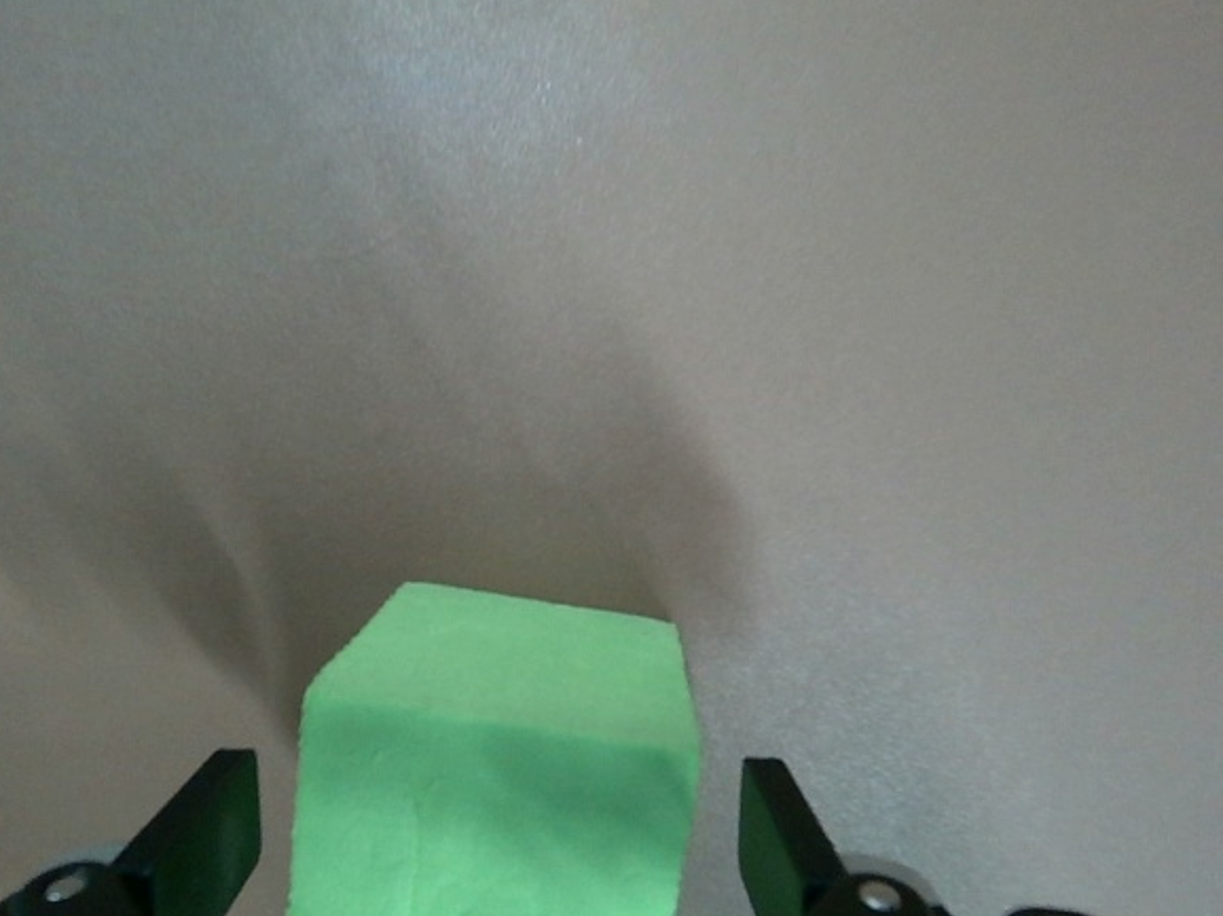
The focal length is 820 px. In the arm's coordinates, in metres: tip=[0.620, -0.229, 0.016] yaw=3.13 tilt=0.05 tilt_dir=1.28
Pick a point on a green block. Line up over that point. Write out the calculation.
Green block: pixel (496, 788)
Where the gripper would land: (501, 799)
Error right in the image ≈ 0.003 m
Error up in the image ≈ 0.024 m
Image right, in the arm's axes = (cos(yaw), sin(yaw)) = (cos(3.13), sin(3.13)) = (-1.000, 0.012)
Image up, in the arm's axes = (-sin(yaw), cos(yaw)) = (-0.012, -1.000)
Move = error right * image right + error up * image up = 0.003 * (-1.000, 0.012) + 0.024 * (-0.012, -1.000) = (-0.003, -0.024) m
Target = tip + move = (0.620, -0.229) + (-0.003, -0.024) = (0.617, -0.253) m
Distance to move = sqrt((-0.003)^2 + (-0.024)^2) = 0.024 m
Already lined up (within 0.02 m)? 0.024 >= 0.02, so no
